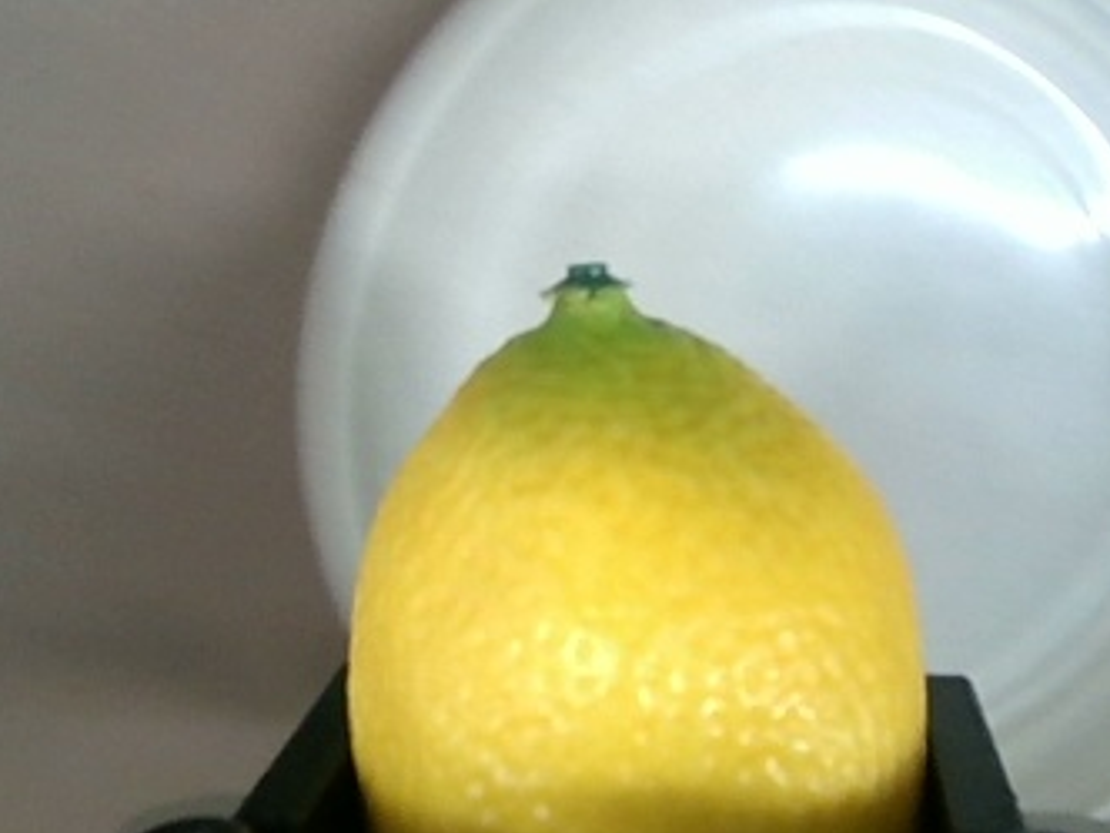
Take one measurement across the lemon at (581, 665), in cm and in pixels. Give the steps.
True span ≈ 5.9 cm
Opposite edges: (349, 665), (921, 665)
Span in the image = 921 - 349 = 572 px
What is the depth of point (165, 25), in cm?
21.7
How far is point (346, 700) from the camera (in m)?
0.143
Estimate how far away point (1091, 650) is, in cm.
26.6
